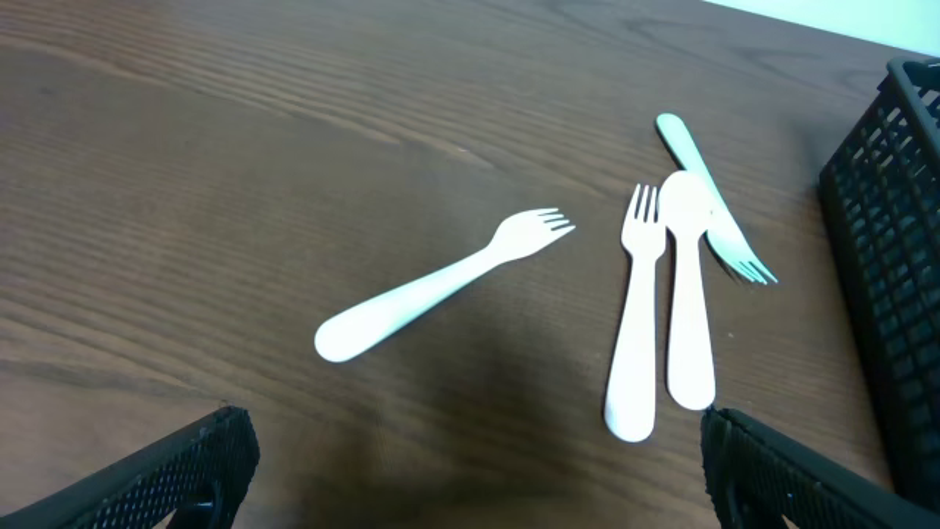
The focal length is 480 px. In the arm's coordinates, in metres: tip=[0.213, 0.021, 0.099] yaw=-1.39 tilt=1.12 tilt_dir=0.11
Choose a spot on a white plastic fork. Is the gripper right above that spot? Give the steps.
White plastic fork: pixel (533, 228)
Where the gripper would land: (427, 525)
Offset right in the image ≈ 0.050 m
Offset up in the image ≈ 0.149 m
Image right, in the arm's axes = (cos(yaw), sin(yaw)) = (cos(-1.39), sin(-1.39)) = (0.180, -0.984)
Image up, in the arm's axes = (-sin(yaw), cos(yaw)) = (0.984, 0.180)
Move = offset right · image right + offset up · image up = 0.050 · (0.180, -0.984) + 0.149 · (0.984, 0.180) = (0.156, -0.022) m
New position = tip + move = (0.213, 0.021) + (0.156, -0.022) = (0.369, -0.001) m
Distance to move = √(0.156² + (-0.022)²) = 0.158 m
Lined up (within 0.02 m)? 0.158 ≥ 0.02, so no
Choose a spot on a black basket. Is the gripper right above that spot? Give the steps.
Black basket: pixel (879, 178)
Where the gripper would land: (427, 525)
Offset right in the image ≈ 0.246 m
Offset up in the image ≈ 0.175 m
Image right, in the arm's axes = (cos(yaw), sin(yaw)) = (cos(-1.39), sin(-1.39)) = (0.180, -0.984)
Image up, in the arm's axes = (-sin(yaw), cos(yaw)) = (0.984, 0.180)
Move = offset right · image right + offset up · image up = 0.246 · (0.180, -0.984) + 0.175 · (0.984, 0.180) = (0.216, -0.211) m
New position = tip + move = (0.213, 0.021) + (0.216, -0.211) = (0.429, -0.190) m
Distance to move = √(0.216² + (-0.211)²) = 0.302 m
Lined up (within 0.02 m)? 0.302 ≥ 0.02, so no
